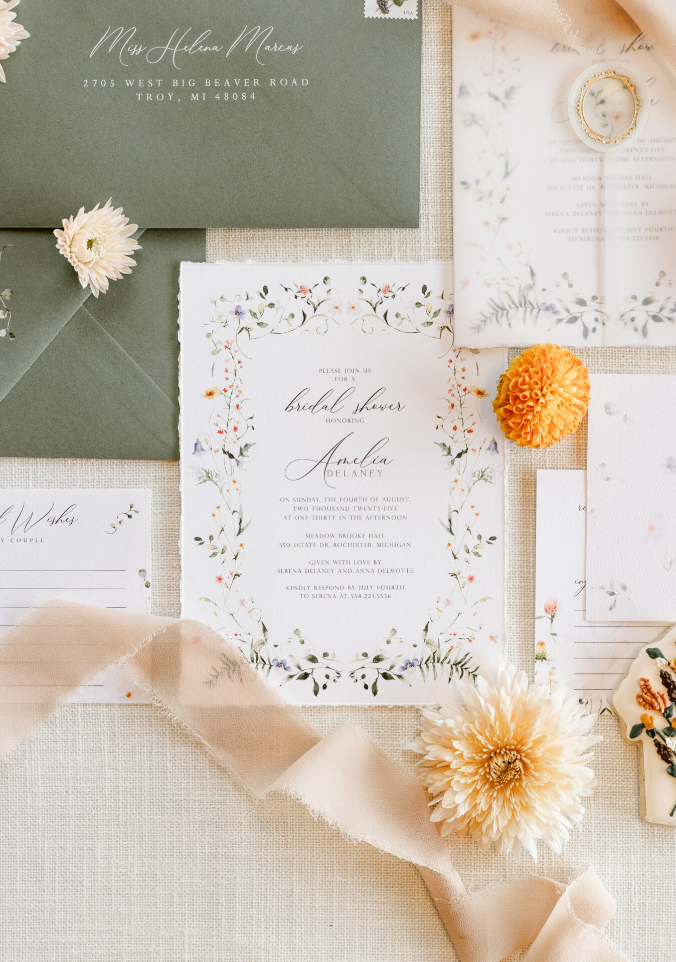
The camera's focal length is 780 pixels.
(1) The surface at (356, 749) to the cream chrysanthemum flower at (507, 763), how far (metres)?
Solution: 0.060 metres
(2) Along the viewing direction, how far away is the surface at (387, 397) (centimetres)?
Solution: 31.8 centimetres
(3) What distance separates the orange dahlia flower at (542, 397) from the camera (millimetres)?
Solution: 290 millimetres
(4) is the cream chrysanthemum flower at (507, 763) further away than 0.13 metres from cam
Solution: yes
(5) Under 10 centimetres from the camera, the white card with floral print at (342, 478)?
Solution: no
